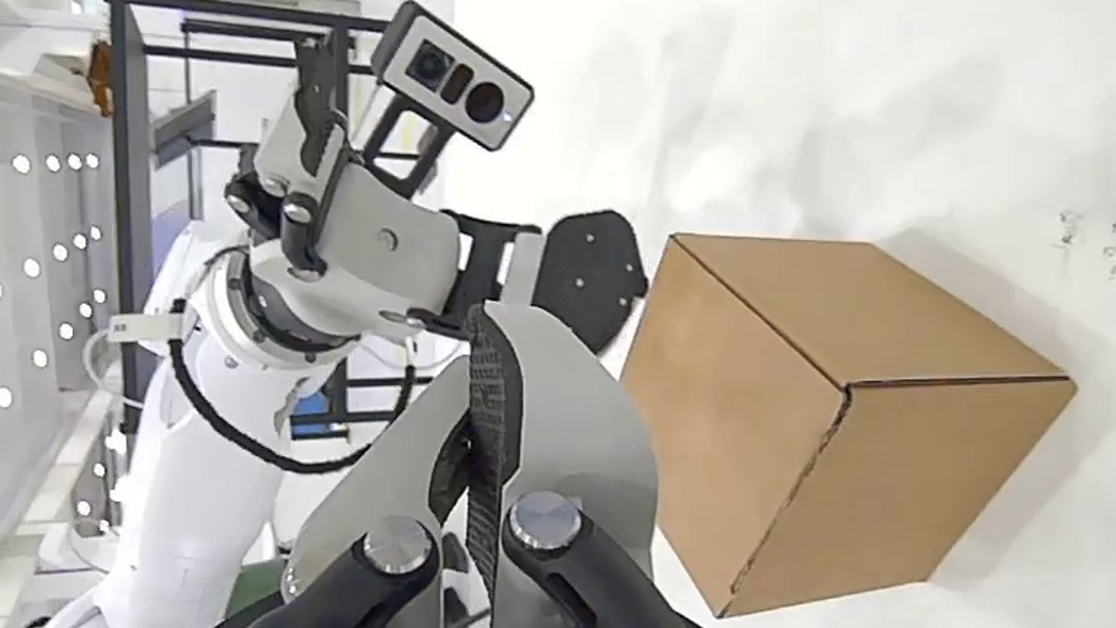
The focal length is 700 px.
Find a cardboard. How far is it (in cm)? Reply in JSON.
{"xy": [833, 412], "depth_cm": 15.2}
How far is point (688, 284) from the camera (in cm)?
20.2
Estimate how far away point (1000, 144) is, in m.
0.190
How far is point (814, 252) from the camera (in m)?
0.216
